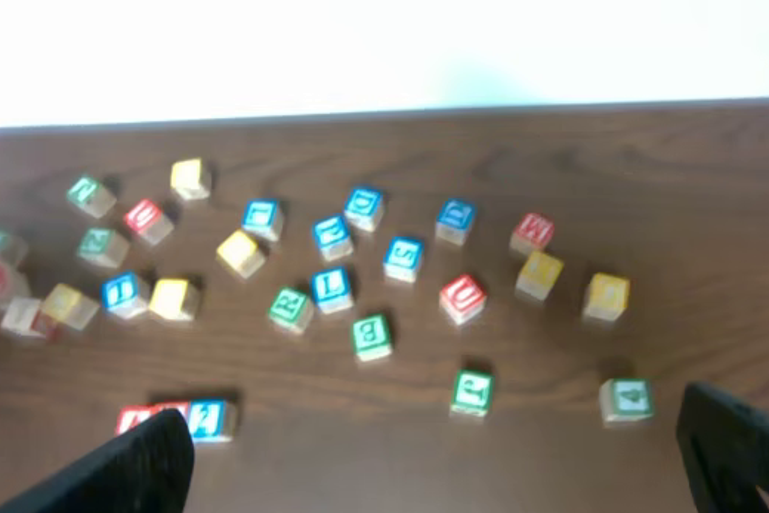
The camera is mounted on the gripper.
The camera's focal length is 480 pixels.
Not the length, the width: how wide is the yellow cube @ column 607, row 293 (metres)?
The yellow cube @ column 607, row 293: about 0.036 metres.

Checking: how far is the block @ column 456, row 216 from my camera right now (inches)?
Looks like 18.6 inches.

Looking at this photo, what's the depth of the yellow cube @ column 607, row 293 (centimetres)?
It's roughly 43.1 centimetres from the lens.

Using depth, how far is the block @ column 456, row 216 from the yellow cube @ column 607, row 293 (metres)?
approx 0.157 metres

